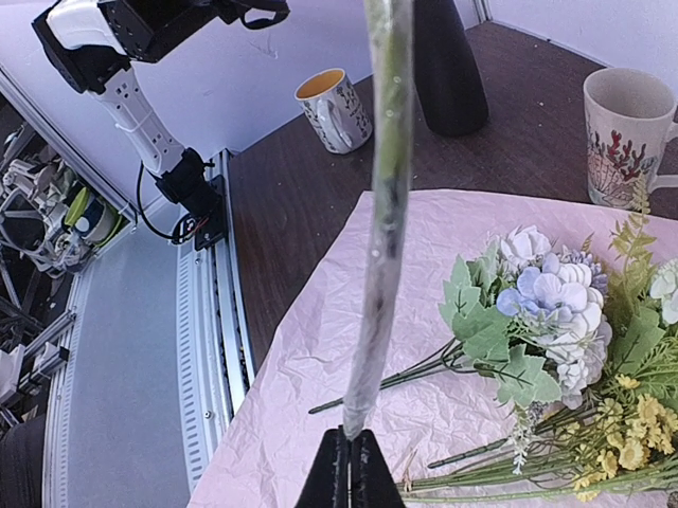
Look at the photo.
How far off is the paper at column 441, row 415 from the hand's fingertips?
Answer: 23.1 centimetres, roughly.
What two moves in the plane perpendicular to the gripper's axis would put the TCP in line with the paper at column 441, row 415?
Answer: Go 8.3 centimetres to the right and 16.1 centimetres down.
